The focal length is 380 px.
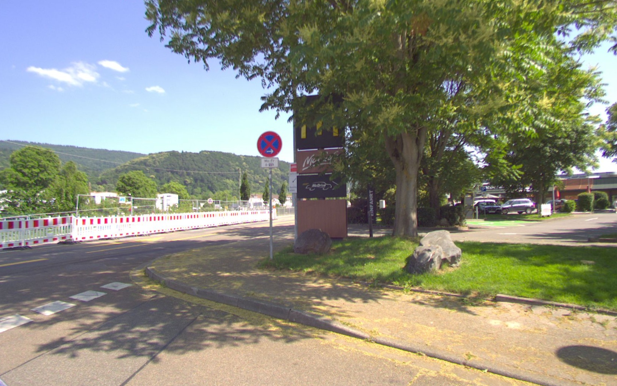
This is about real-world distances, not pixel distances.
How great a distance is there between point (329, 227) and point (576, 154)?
28309 mm

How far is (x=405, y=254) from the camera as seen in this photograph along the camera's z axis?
25.6 feet

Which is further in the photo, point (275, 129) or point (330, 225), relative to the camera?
point (330, 225)

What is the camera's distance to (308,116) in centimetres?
998

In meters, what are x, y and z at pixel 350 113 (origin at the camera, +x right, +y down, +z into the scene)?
(0.93, -1.72, 8.43)

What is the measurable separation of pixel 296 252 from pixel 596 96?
30.9 feet

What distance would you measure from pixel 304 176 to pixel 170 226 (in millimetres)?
13584

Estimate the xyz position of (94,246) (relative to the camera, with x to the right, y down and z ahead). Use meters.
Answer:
(-8.05, 1.95, 13.73)

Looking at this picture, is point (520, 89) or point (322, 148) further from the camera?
point (322, 148)

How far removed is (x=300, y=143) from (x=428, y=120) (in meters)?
4.40

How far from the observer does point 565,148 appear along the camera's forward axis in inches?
1251

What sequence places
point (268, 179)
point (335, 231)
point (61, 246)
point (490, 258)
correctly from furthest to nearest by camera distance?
point (268, 179)
point (61, 246)
point (335, 231)
point (490, 258)

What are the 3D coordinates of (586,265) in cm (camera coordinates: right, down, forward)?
(457, 116, 638)

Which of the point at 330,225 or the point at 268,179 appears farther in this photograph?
the point at 268,179

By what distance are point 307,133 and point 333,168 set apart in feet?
4.29

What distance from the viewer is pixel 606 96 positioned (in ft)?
34.2

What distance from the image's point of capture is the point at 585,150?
33149 millimetres

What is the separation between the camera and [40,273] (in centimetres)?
794

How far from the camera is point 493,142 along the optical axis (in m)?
23.7

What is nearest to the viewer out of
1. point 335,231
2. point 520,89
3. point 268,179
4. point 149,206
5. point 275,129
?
point 520,89

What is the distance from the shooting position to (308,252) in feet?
28.7

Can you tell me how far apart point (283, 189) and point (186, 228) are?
41029mm

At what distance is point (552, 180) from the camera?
1264 inches
